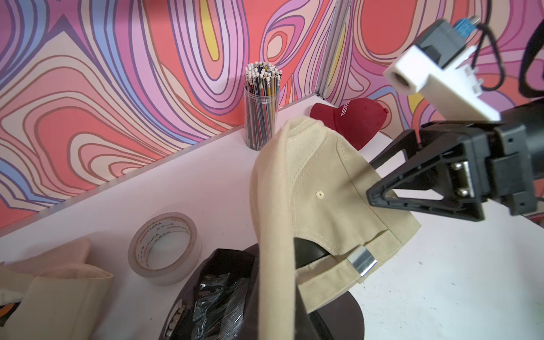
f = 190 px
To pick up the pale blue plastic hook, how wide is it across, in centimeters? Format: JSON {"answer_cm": null}
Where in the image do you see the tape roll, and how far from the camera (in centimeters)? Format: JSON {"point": [164, 248], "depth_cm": 33.6}
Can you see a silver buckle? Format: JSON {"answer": true}
